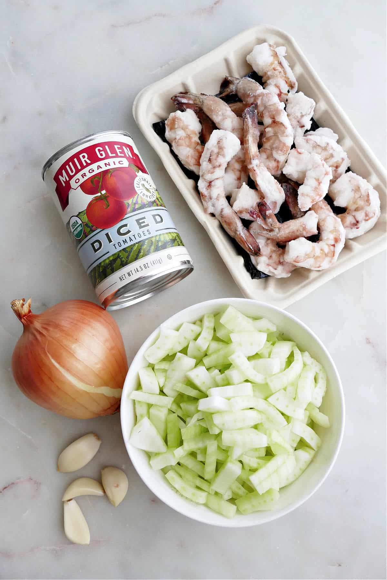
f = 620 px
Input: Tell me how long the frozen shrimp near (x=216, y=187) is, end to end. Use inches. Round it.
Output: 4 in.
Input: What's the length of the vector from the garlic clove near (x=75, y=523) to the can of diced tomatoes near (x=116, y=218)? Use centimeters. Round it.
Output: ~22 cm
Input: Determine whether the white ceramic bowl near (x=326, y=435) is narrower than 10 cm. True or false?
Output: False.
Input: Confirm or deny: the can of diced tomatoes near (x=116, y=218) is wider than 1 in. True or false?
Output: True.
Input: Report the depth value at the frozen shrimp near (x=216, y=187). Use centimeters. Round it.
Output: I'd estimate 44 cm.
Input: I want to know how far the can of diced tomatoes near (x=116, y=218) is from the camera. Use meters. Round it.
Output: About 0.40 m from the camera.
